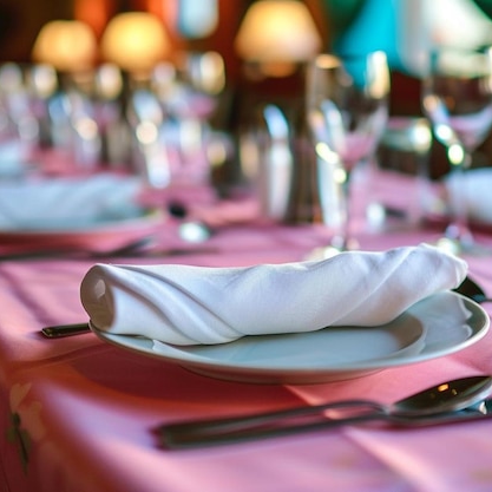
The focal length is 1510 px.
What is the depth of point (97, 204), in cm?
149.0
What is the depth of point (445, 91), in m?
1.355
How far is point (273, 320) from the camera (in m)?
0.923
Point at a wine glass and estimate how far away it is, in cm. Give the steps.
Pixel: (461, 120)
Edges: (457, 250), (464, 50)
Size in the image = √((464 − 457)² + (250 − 50)²) = 200 px
True size ≈ 18.0 cm
Distance = focal length × true size / size in the image = 1510 × 18.0 / 200 = 135.9 cm
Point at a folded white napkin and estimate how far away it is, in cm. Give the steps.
Pixel: (264, 294)
Edges: (87, 308), (463, 276)
Size in the image = √((463 − 87)² + (308 − 276)²) = 377 px
True size ≈ 23.0 cm
Distance = focal length × true size / size in the image = 1510 × 23.0 / 377 = 92.1 cm
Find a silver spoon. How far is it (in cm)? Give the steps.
Pixel: (338, 413)
Edges: (158, 434), (491, 392)
Size in the image = √((491 − 158)² + (434 − 392)²) = 336 px
True size ≈ 17.9 cm
Distance = focal length × true size / size in the image = 1510 × 17.9 / 336 = 80.4 cm
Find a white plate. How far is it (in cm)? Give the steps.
Pixel: (332, 345)
Edges: (102, 338), (487, 327)
Size in the image = √((487 − 102)² + (338 − 327)²) = 385 px
True size ≈ 22.9 cm
Distance = focal length × true size / size in the image = 1510 × 22.9 / 385 = 89.8 cm
